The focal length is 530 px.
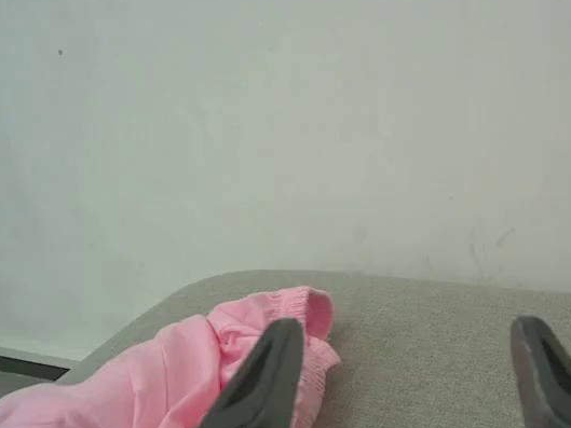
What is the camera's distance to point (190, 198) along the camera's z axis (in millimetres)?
723

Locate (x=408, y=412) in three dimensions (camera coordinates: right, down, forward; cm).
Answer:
(7.4, 12.4, 31.6)

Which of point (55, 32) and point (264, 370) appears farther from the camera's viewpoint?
point (55, 32)

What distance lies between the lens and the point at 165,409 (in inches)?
12.60

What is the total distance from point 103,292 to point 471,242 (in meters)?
0.577

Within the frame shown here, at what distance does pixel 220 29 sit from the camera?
596 millimetres

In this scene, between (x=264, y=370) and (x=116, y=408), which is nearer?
(x=264, y=370)

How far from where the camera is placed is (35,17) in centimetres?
70.1

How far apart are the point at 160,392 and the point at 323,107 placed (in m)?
0.352

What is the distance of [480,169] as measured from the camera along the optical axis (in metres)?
0.528

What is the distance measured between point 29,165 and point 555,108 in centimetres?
68.6

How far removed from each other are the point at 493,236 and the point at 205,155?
1.158 feet

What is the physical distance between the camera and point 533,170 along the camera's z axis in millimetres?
501

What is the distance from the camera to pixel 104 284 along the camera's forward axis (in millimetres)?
874

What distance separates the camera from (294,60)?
573mm

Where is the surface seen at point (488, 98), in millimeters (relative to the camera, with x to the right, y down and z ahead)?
(193, -114, 493)

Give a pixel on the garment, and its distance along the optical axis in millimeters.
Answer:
[106, 411], 321 millimeters

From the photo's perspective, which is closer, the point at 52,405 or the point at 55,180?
the point at 52,405
